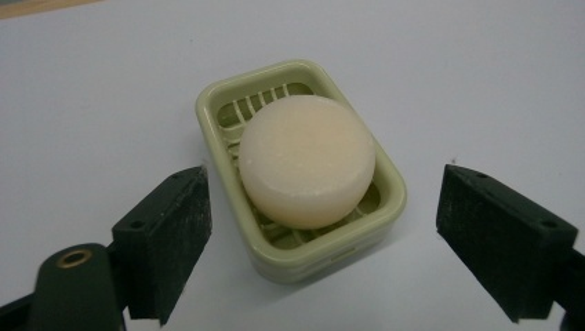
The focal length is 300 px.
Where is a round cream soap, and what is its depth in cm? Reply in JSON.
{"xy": [308, 152], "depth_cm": 13.9}
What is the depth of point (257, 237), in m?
0.137
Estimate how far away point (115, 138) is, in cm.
20.3
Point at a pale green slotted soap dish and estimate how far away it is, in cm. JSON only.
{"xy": [291, 253], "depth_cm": 13.3}
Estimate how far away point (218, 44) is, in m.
0.252
